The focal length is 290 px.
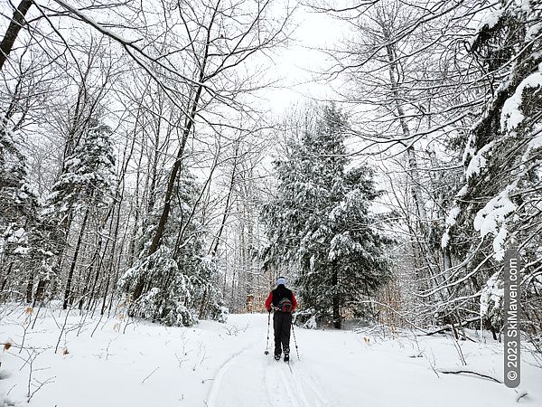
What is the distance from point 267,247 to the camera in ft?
48.6

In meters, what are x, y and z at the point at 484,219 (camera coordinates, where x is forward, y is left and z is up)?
(2.83, -2.07, -0.15)

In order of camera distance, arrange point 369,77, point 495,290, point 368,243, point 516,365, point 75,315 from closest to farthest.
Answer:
point 495,290 → point 516,365 → point 369,77 → point 75,315 → point 368,243

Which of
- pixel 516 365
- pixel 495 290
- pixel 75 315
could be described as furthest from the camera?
pixel 75 315

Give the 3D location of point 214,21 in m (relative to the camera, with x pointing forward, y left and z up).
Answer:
(4.12, 0.80, 2.57)

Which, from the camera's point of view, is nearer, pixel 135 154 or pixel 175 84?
pixel 175 84

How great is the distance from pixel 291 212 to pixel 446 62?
10.3 metres

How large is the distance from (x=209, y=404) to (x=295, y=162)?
12.4 metres

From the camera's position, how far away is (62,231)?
398 inches

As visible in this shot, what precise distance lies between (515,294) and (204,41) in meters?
4.58

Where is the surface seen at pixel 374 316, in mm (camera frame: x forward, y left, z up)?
(12414, -4398, -4782)

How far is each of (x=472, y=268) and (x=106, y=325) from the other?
7.50 meters

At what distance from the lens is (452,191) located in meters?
6.41

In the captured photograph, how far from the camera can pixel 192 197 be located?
11.8 metres

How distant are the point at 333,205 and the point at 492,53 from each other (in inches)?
390

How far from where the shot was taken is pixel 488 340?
23.1ft

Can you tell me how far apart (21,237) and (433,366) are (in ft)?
36.9

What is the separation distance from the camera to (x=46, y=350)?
3.88 meters

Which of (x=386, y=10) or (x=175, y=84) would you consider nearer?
(x=175, y=84)

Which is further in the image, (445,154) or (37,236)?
(37,236)

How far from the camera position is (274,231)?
15.0m

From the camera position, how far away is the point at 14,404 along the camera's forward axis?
2.70 metres

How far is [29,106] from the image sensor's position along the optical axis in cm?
704
